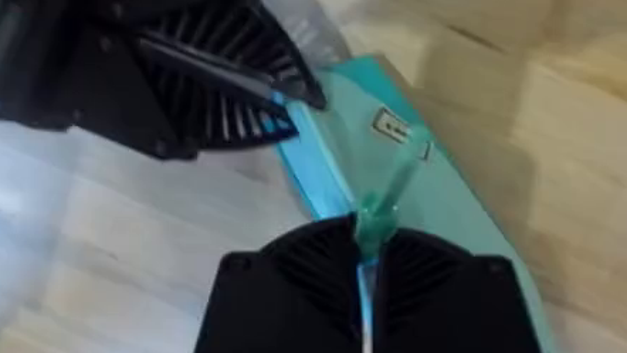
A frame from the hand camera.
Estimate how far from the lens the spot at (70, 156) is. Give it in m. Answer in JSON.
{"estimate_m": 0.358}
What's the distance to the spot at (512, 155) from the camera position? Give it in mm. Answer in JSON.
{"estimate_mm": 311}
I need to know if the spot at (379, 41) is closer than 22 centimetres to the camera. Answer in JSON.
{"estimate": false}
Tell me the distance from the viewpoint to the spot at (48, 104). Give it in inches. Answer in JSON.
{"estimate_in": 8.7}
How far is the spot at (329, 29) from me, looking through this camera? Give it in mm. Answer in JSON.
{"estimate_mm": 311}
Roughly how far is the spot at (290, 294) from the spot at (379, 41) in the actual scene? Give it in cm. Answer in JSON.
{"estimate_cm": 19.8}
